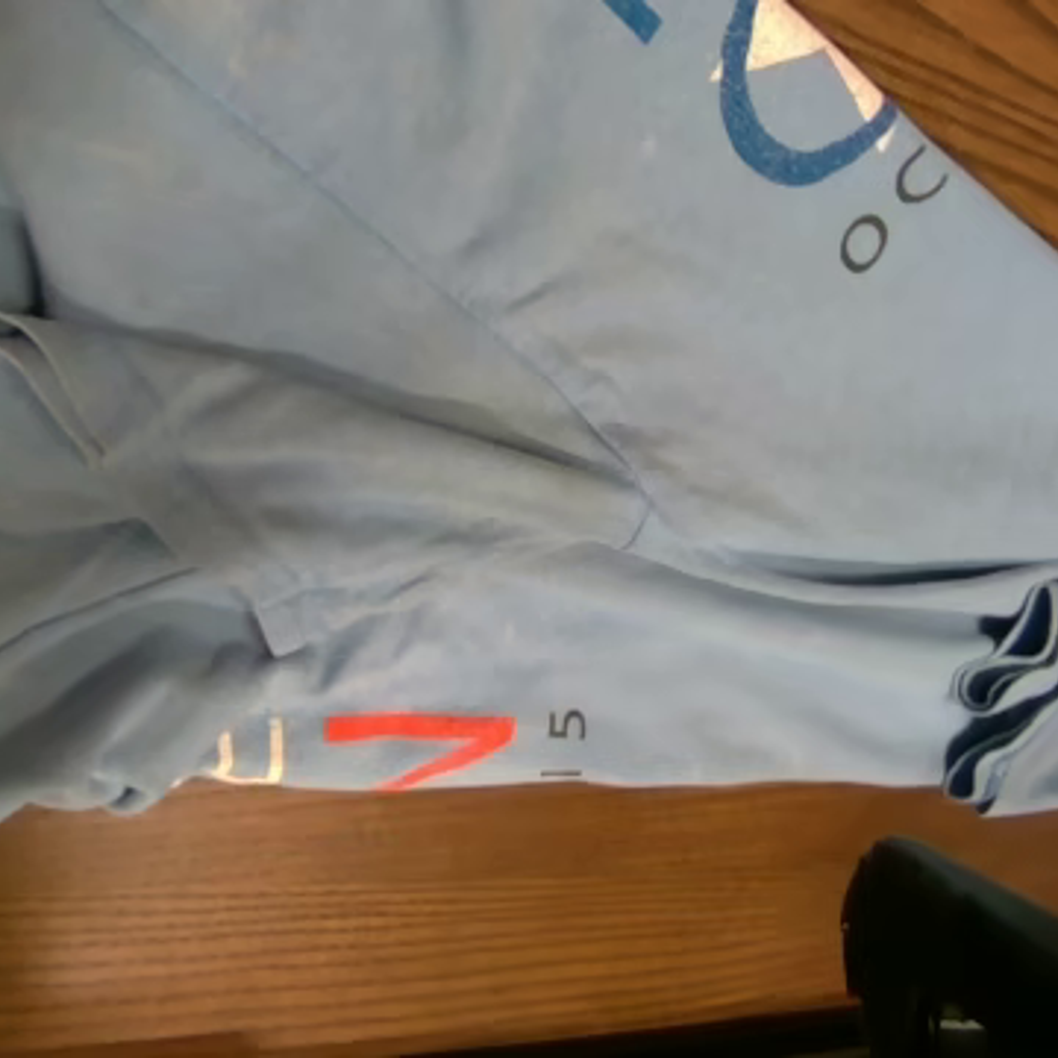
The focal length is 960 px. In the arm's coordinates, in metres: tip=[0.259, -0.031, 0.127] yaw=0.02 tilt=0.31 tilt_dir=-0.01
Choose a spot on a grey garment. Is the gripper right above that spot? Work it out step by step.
Grey garment: pixel (160, 392)
Where the gripper would land: (222, 445)
Offset right in the picture ≈ -0.011 m
Offset up in the picture ≈ 0.012 m
Picture right, in the arm's axes = (cos(yaw), sin(yaw)) = (cos(0.02), sin(0.02)) = (1.000, 0.020)
Picture up, in the arm's axes = (-sin(yaw), cos(yaw)) = (-0.020, 1.000)
Move = offset right × picture right + offset up × picture up = -0.011 × (1.000, 0.020) + 0.012 × (-0.020, 1.000) = (-0.011, 0.012) m
New position = tip + move = (0.259, -0.031) + (-0.011, 0.012) = (0.248, -0.019) m
Distance to move = √((-0.011)² + 0.012²) = 0.016 m
Lined up (within 0.02 m)? 0.016 < 0.02, so yes
